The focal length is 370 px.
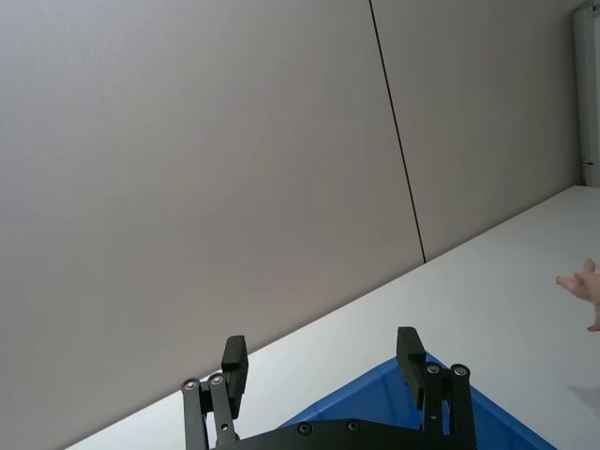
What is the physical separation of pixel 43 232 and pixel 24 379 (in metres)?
0.183

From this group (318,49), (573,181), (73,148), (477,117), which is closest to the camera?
(73,148)

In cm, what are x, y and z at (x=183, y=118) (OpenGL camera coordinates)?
(-15.3, 13.0, -47.6)

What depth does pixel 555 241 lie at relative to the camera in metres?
0.606

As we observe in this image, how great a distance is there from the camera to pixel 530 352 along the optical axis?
40.8 cm

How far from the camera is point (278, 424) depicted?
414 millimetres

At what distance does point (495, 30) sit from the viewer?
649mm

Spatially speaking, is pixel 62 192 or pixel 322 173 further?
pixel 322 173

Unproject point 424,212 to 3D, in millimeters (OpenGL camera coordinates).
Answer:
(221, 13, -665)

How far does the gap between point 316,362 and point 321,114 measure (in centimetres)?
35.3

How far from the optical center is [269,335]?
576 mm

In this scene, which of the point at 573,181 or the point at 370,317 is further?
the point at 573,181

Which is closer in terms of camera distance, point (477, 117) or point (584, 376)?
point (584, 376)

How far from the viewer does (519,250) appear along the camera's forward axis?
607 mm

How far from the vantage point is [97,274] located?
462 millimetres

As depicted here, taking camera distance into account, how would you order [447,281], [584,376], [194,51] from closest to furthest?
[584,376]
[194,51]
[447,281]

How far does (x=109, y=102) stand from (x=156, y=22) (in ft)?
0.371

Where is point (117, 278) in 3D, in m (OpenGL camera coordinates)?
(-0.237, -0.077, -0.472)

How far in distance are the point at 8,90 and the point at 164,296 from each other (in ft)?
0.974

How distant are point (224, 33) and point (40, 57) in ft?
0.698

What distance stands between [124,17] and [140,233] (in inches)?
10.28

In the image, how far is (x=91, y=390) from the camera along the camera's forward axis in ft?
1.572

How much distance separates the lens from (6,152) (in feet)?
1.332
